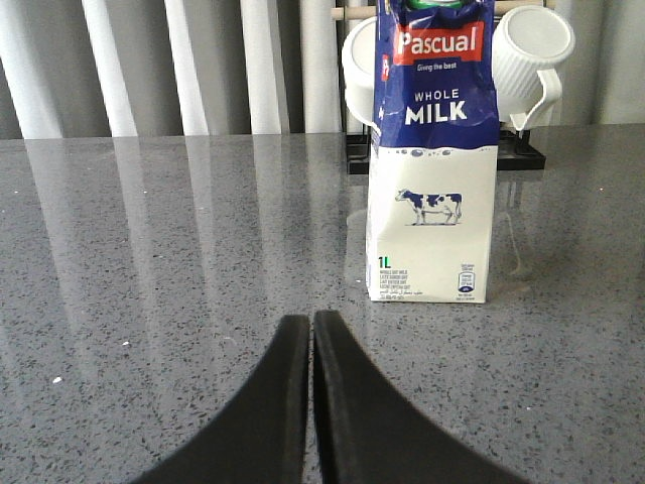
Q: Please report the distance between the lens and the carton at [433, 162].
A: 275 millimetres
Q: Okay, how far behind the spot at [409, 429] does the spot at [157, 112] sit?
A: 704 millimetres
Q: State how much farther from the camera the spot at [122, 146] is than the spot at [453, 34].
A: 454 millimetres
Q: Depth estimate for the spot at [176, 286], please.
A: 360 millimetres
